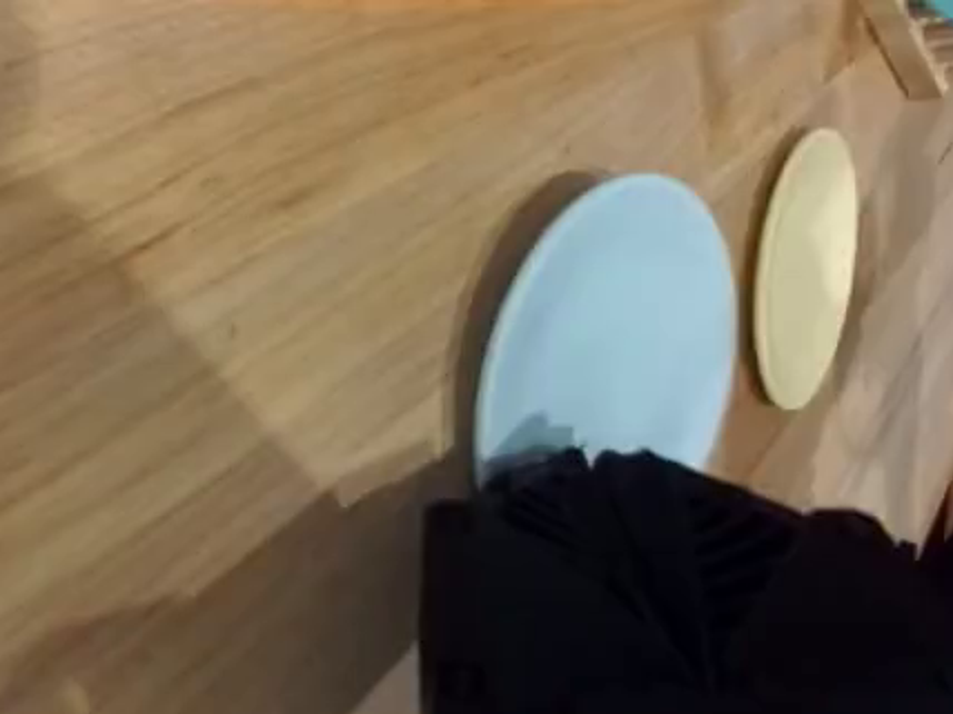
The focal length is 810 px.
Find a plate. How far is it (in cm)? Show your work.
Position in the image: (813, 214)
Edges: (790, 408), (821, 130)
Span in the image = √((821 − 790)² + (408 − 130)²) = 280 px
Physical span ≈ 11.3 cm
Depth = focal length × physical span ÷ span in the image = 810 × 11.3 ÷ 280 = 32.7 cm
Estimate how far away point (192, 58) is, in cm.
12.5
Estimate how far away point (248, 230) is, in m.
0.14
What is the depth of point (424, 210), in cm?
16.9
